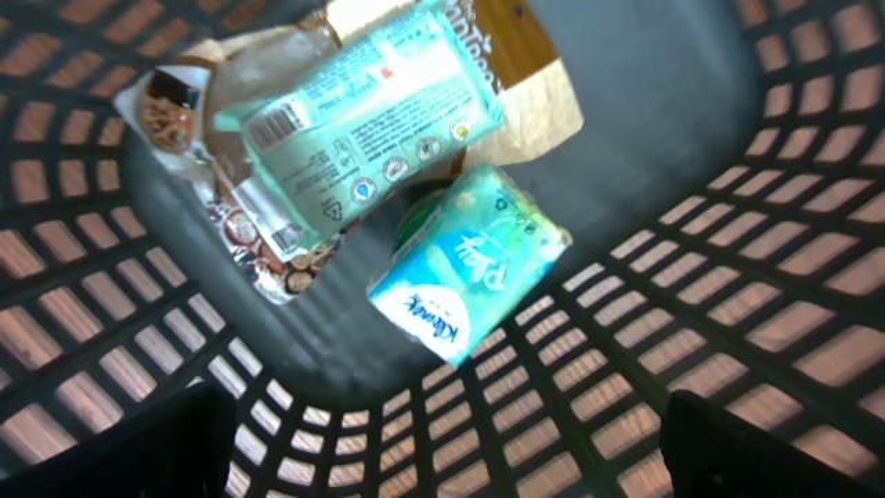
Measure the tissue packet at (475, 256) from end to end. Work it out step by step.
Actual size: about 7.5 cm
Edges: (411, 334), (527, 195)
Size in pixels = sqrt((527 - 411)^2 + (334 - 195)^2) = 181 px
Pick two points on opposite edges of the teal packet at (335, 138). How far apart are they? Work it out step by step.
Actual size: about 12.0 cm
Edges: (263, 182), (470, 57)
Size in pixels = sqrt((470 - 263)^2 + (182 - 57)^2) = 242 px
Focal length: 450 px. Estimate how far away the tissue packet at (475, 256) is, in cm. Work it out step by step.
Depth = focal length * actual size / size in pixels = 450 * 7.5 / 181 = 18.6 cm
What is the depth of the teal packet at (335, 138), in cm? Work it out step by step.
Depth = focal length * actual size / size in pixels = 450 * 12.0 / 242 = 22.3 cm
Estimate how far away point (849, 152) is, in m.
0.22
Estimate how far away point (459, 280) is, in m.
0.18
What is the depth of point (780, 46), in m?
0.25
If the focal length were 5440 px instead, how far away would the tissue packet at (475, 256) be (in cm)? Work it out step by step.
Depth = focal length * actual size / size in pixels = 5440 * 7.5 / 181 = 225.4 cm
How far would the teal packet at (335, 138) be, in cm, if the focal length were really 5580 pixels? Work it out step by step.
Depth = focal length * actual size / size in pixels = 5580 * 12.0 / 242 = 276.7 cm
